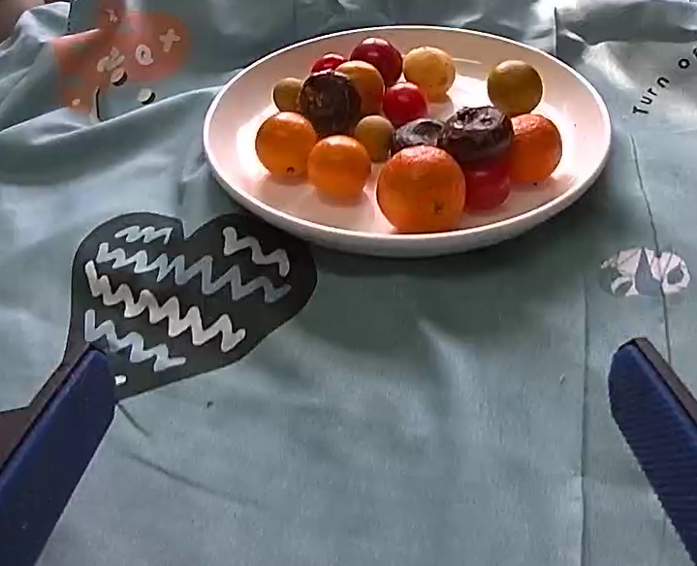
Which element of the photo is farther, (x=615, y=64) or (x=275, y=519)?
(x=615, y=64)

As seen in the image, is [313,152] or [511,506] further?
[313,152]

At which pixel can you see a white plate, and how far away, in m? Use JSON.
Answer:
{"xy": [402, 241], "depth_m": 0.270}

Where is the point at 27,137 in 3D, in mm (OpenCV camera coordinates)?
(-238, -98, 384)

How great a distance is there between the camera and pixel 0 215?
0.353 m

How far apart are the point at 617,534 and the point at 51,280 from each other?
309 millimetres

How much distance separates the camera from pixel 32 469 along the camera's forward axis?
80mm

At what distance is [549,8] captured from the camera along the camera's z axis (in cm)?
43.6

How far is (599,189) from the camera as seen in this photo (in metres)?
0.317

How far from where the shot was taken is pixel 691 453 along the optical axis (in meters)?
0.079

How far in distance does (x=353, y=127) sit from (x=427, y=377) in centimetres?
18.6

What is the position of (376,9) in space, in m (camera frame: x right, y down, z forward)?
(0.024, -0.233, 0.472)

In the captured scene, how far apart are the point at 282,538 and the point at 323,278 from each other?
136mm

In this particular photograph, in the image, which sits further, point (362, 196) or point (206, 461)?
point (362, 196)

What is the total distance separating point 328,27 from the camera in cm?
47.6

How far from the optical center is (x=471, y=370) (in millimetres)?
253

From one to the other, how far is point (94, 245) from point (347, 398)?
17.9 cm

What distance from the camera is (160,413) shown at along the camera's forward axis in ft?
0.842
